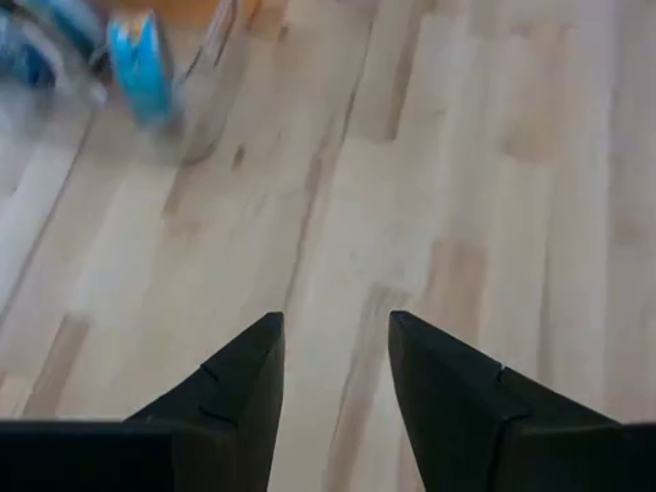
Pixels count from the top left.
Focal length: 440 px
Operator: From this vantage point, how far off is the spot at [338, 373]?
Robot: ~31.9 centimeters.
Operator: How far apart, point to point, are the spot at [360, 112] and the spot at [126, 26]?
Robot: ~20.0 centimeters.
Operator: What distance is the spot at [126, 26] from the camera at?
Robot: ~31.4 centimeters.
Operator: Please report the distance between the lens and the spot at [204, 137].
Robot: ~38.5 centimeters.
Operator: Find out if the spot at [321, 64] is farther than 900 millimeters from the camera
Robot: No.
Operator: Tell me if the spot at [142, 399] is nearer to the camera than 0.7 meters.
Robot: Yes.
